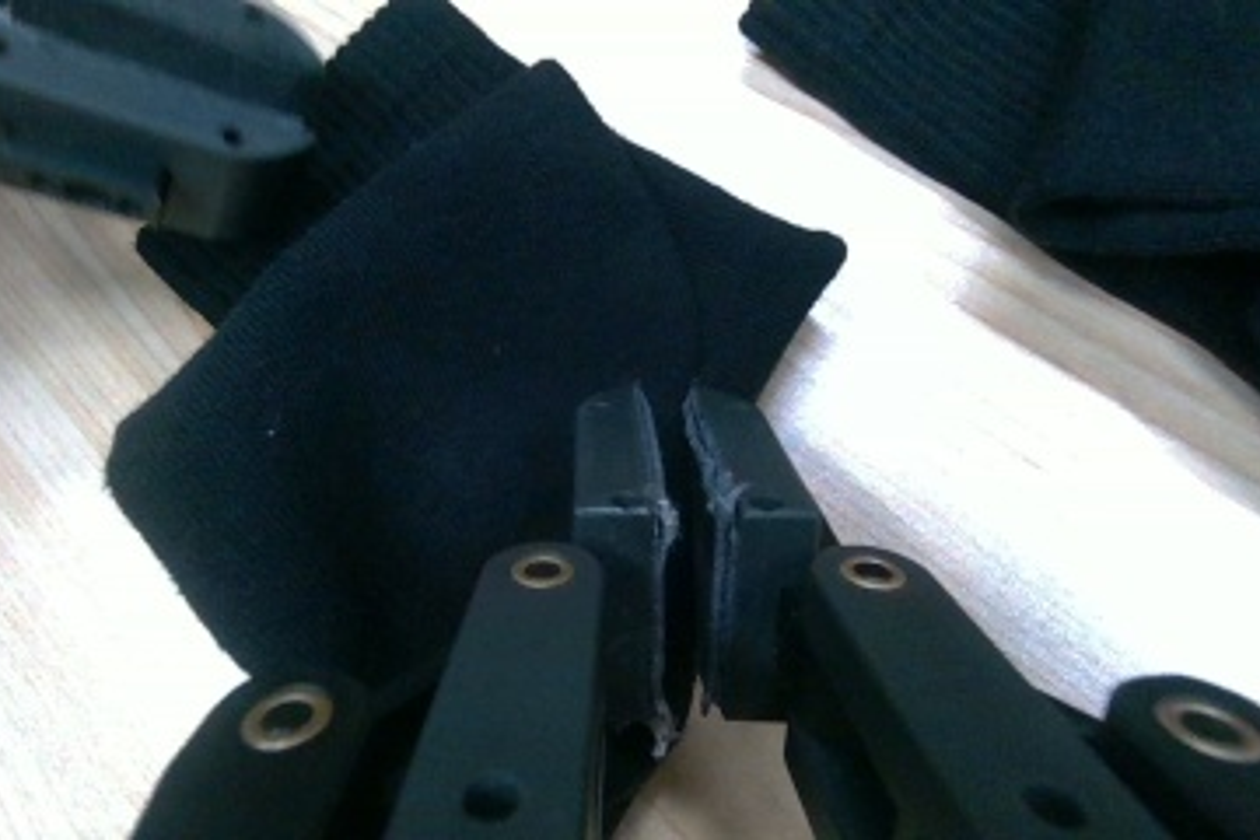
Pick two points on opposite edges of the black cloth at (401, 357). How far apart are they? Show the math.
True size ~ 8.4 cm
Edges: (173, 572), (630, 143)
Size in pixels = sqrt((630 - 173)**2 + (572 - 143)**2) = 627 px
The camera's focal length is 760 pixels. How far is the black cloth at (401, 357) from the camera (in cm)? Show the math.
Depth = focal length * true size / size in pixels = 760 * 8.4 / 627 = 10.2 cm
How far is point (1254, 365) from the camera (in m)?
0.106
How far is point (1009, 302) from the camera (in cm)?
11.7
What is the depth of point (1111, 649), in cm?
10.0
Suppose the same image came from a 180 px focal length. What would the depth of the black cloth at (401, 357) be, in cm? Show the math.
Depth = focal length * true size / size in pixels = 180 * 8.4 / 627 = 2.4 cm
